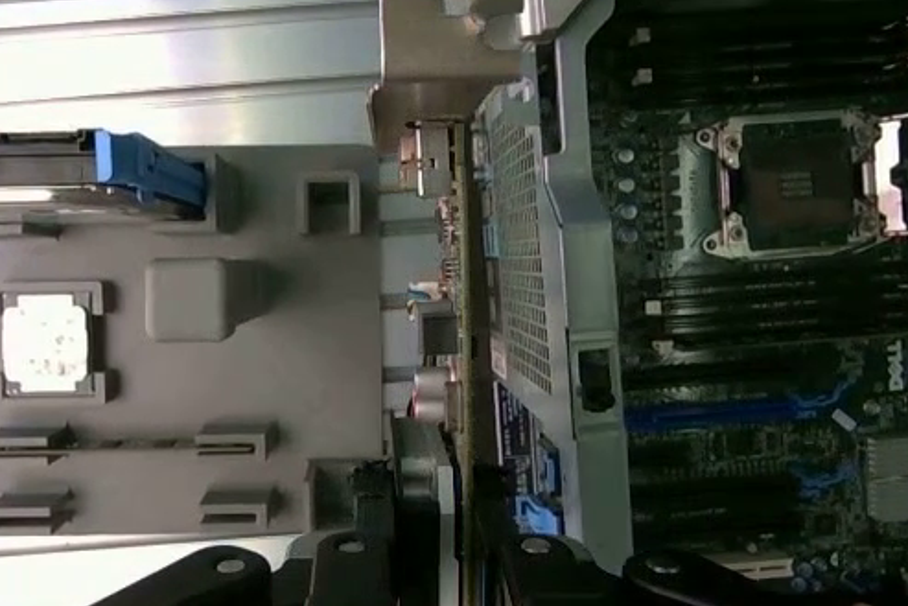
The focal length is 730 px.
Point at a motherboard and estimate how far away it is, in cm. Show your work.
Position in the image: (785, 155)
Edge pixels: (782, 10), (782, 581)
Size in pixels = 581 - 10 = 571 px
Real size: about 29.7 cm
Depth = focal length * real size / size in pixels = 730 * 29.7 / 571 = 38.0 cm
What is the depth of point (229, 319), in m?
0.252
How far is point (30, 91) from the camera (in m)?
0.391
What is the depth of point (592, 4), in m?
0.239
